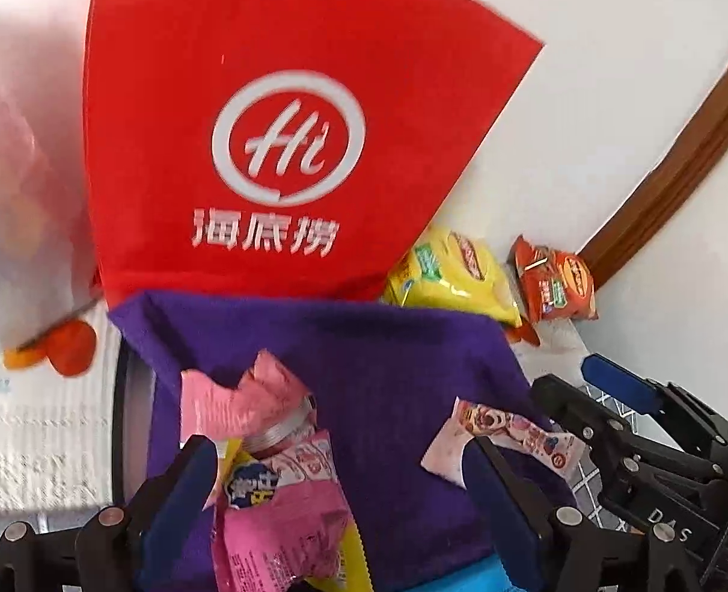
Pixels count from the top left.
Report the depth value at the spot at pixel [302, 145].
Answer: Approximately 19.2cm
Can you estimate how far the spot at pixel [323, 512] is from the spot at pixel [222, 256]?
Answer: Approximately 17.1cm
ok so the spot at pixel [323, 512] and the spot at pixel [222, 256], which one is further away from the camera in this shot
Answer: The spot at pixel [222, 256]
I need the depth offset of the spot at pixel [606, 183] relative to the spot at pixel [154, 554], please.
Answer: Approximately 40.2cm
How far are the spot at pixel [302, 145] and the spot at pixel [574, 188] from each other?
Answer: Approximately 42.7cm
